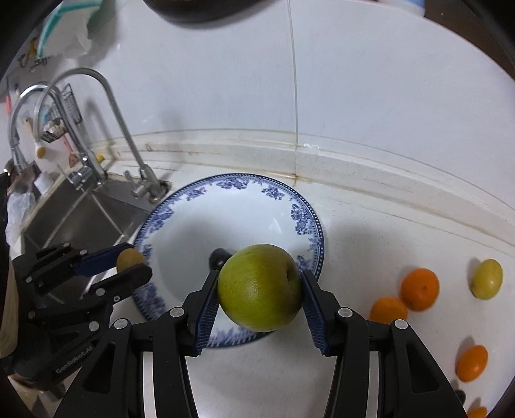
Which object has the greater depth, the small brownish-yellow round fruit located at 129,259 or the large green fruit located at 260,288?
The small brownish-yellow round fruit lies farther out.

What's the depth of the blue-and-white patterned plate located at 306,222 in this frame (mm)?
It's 206 millimeters away.

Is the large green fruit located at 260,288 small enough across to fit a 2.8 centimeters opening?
No.

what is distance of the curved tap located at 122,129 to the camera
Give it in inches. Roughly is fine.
The depth is 8 inches.

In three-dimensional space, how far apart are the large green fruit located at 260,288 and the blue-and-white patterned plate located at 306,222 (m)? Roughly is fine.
My estimate is 0.13 meters.

